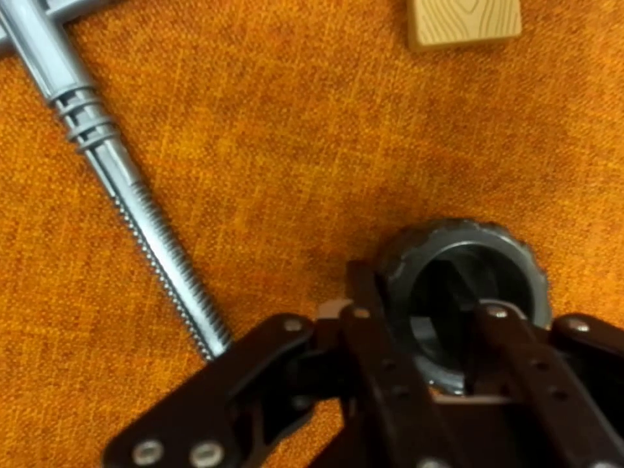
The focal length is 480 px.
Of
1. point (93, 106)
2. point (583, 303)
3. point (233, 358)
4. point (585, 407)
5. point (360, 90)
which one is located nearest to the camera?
point (585, 407)

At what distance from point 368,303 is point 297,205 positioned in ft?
0.170

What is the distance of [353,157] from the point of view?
0.563ft

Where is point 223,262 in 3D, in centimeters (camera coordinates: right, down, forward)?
(-3.1, 1.0, 16.8)

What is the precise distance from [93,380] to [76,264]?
0.041 metres

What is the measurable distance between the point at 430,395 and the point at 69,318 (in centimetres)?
12.7

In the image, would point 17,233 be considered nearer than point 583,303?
Yes

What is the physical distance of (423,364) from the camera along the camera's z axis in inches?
5.84

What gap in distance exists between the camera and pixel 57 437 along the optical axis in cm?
16.6

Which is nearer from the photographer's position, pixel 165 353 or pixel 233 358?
pixel 233 358

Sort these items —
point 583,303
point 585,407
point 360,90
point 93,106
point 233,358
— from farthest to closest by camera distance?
point 583,303 → point 360,90 → point 93,106 → point 233,358 → point 585,407

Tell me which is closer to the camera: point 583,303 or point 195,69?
point 195,69

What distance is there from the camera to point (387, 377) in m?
0.094

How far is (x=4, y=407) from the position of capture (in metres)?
0.162

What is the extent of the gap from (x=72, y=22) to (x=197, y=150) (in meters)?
0.055

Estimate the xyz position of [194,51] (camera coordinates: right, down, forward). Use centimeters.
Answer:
(-3.9, -6.1, 16.1)

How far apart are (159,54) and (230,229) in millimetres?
62

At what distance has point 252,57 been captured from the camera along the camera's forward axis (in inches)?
6.44

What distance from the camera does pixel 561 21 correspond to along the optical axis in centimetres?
17.8

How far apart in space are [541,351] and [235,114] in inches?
4.66

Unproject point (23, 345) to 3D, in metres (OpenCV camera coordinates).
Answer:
(-0.097, 0.037, 0.161)

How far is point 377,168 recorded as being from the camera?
0.569ft

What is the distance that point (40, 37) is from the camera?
14.4 centimetres
